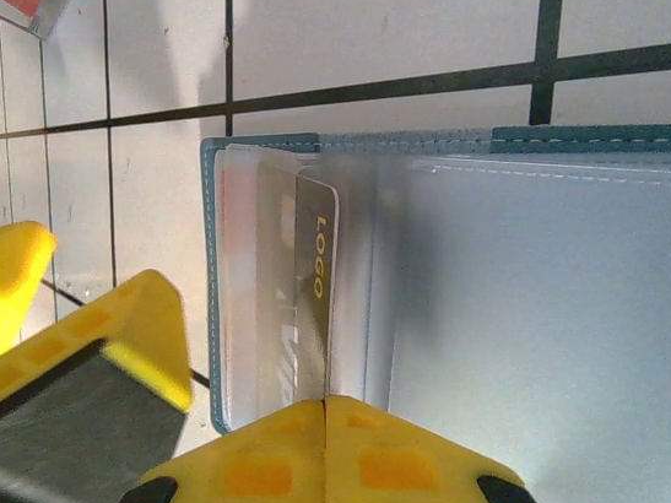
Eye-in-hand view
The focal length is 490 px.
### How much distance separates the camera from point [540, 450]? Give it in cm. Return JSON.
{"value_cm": 8.7}

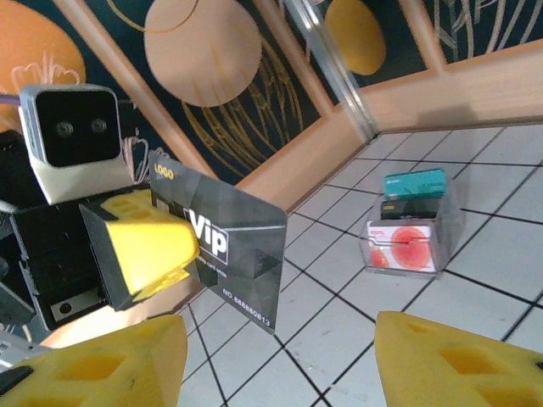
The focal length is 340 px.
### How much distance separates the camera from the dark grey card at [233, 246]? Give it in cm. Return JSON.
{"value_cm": 13.0}

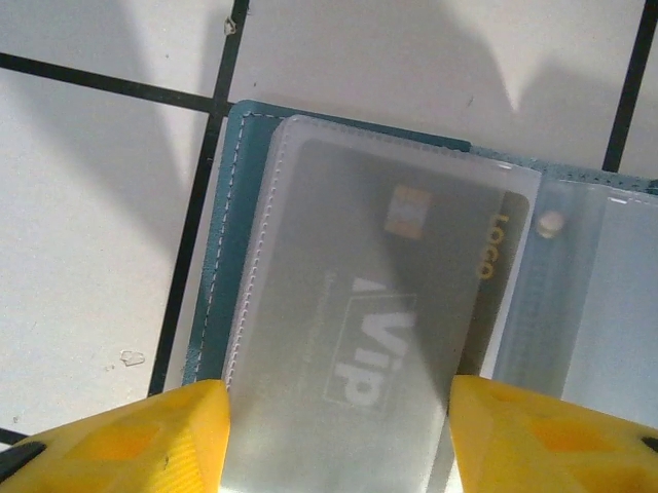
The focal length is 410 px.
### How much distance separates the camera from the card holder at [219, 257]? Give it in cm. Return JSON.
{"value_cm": 10.0}

